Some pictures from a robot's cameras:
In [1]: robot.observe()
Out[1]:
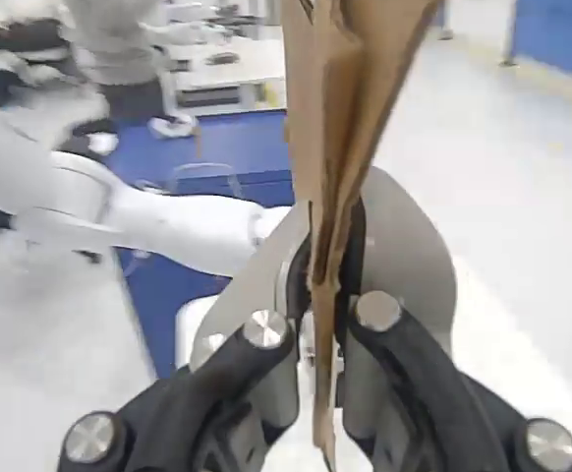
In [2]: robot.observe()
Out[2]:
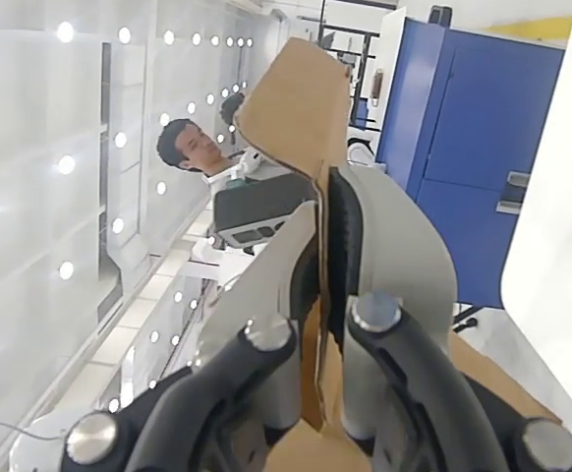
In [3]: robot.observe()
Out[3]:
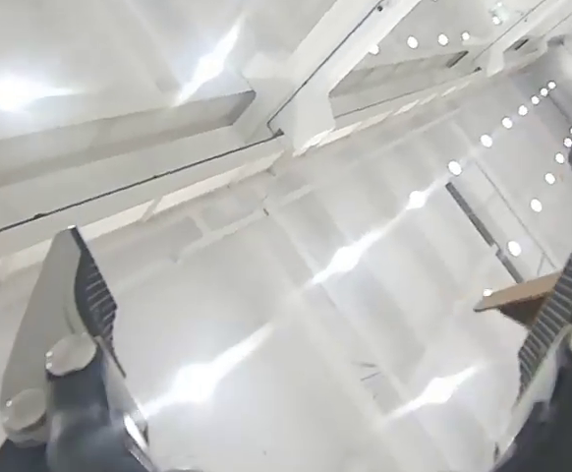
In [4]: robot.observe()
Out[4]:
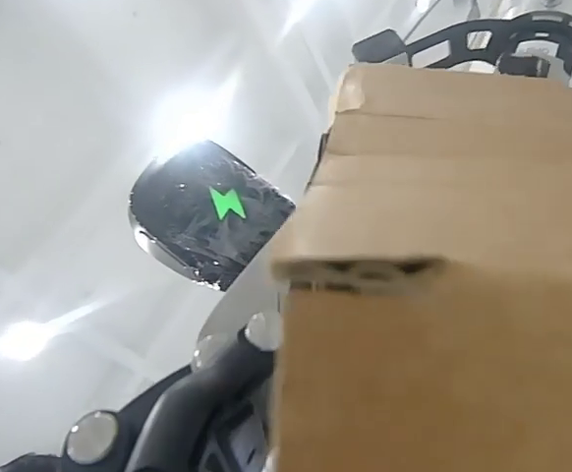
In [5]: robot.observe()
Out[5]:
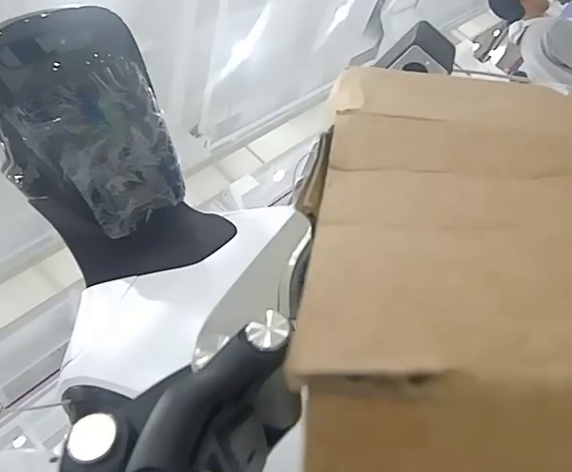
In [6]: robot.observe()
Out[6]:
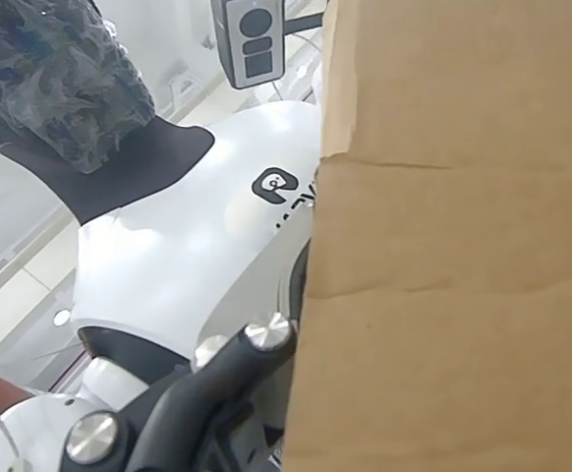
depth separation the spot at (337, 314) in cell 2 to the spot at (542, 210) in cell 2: 53.2 cm.
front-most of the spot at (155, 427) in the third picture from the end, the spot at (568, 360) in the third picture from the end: The spot at (568, 360) in the third picture from the end.
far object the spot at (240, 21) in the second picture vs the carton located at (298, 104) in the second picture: The spot at (240, 21) in the second picture.
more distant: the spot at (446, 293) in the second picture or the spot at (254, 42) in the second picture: The spot at (254, 42) in the second picture.
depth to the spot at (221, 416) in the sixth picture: 8.0 cm.
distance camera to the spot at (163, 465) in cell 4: 6.8 cm.
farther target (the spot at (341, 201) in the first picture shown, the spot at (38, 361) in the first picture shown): The spot at (38, 361) in the first picture shown.
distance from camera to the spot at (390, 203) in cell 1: 11.0 cm.
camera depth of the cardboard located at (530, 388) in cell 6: 6.3 cm.
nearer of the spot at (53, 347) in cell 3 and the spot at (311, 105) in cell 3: The spot at (53, 347) in cell 3.
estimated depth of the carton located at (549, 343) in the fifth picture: 5.8 cm.
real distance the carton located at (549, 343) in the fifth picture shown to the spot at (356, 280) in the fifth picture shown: 2.6 cm.
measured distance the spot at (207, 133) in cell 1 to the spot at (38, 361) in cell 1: 111.9 cm.
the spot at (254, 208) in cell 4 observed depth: 58.3 cm.
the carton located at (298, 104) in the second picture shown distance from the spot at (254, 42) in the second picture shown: 739.2 cm.
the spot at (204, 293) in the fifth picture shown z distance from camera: 41.6 cm.
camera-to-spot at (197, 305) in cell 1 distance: 96.9 cm.
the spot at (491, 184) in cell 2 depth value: 100.8 cm.
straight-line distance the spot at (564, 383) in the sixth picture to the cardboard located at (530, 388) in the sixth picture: 0.5 cm.
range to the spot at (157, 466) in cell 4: 6.8 cm.
